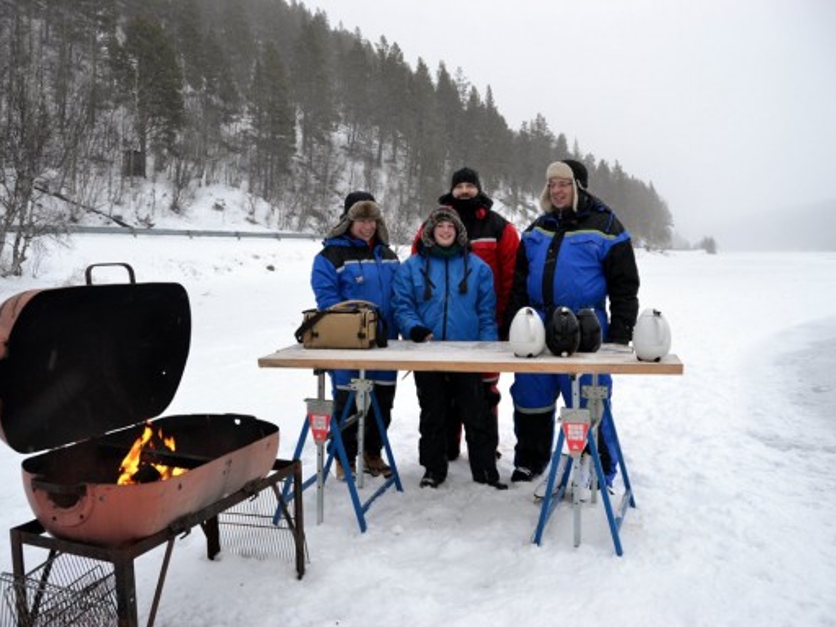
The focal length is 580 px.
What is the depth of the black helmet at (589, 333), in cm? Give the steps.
Edges: (587, 308), (591, 352)
Actual span ≈ 24.3 cm
Span in pixels = √((591 - 587)² + (352 - 308)²) = 44 px
Distance = focal length × actual span / span in pixels = 580 × 24.3 / 44 = 320.3 cm
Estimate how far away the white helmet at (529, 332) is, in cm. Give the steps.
Edges: (526, 306), (526, 357)
Actual span ≈ 26.5 cm
Span in pixels = 357 - 306 = 51 px
Distance = focal length × actual span / span in pixels = 580 × 26.5 / 51 = 301.4 cm
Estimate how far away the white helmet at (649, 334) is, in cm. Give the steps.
Edges: (651, 307), (651, 362)
Actual span ≈ 26.6 cm
Span in pixels = 362 - 307 = 55 px
Distance = focal length × actual span / span in pixels = 580 × 26.6 / 55 = 280.5 cm
